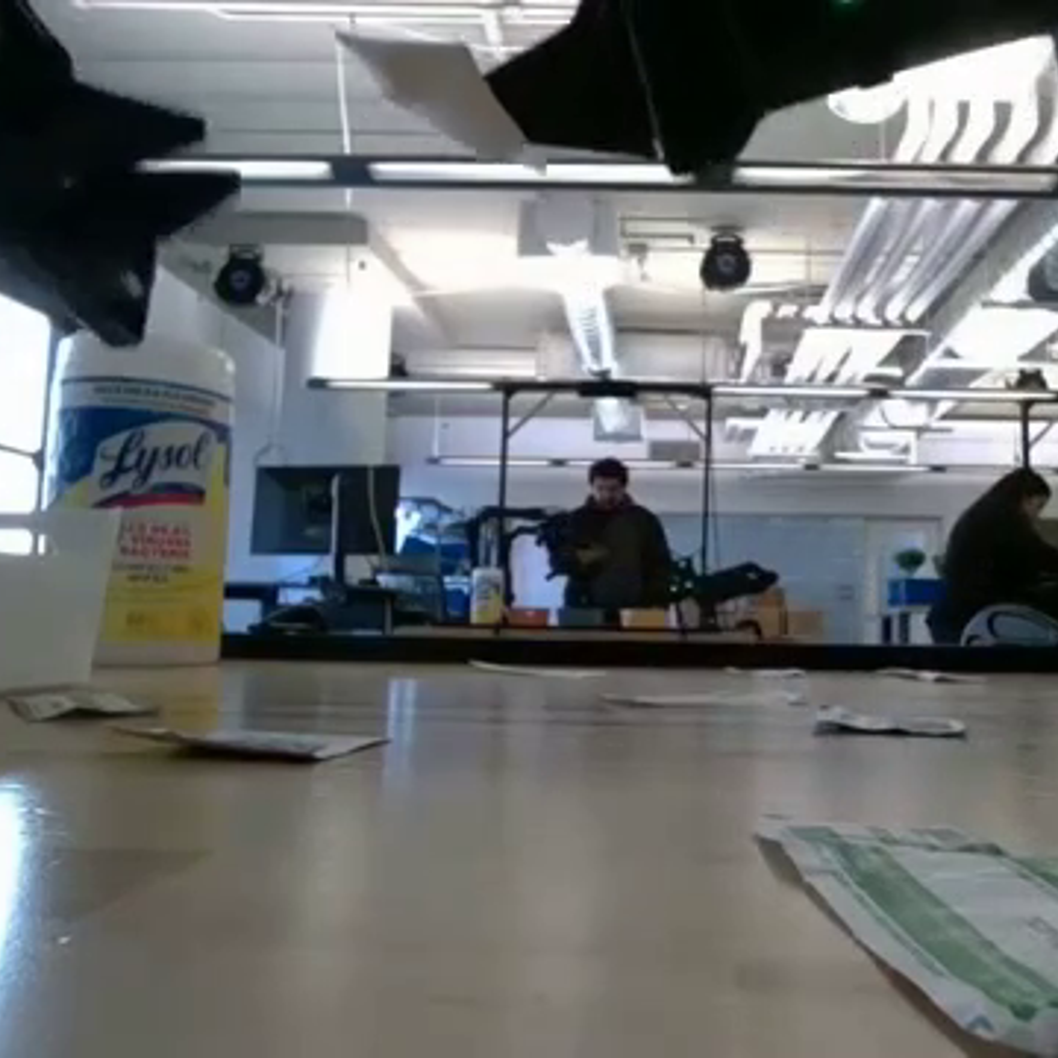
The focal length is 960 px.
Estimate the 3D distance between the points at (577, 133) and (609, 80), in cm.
1.9
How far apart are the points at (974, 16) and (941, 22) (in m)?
0.010
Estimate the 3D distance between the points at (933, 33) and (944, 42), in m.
0.007
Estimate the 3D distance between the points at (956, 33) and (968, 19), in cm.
0.6
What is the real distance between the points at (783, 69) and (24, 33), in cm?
31.5
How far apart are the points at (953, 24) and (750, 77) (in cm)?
9.5
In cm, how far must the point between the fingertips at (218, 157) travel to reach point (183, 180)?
2.6
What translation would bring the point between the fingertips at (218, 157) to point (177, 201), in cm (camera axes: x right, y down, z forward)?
-2.1, 1.3, 1.1
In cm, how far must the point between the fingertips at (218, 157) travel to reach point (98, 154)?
4.1
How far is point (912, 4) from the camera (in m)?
0.287
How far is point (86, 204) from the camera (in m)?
0.385
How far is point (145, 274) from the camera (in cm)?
45.3
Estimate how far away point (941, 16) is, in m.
0.291
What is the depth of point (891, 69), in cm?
29.8
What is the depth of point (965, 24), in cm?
29.5
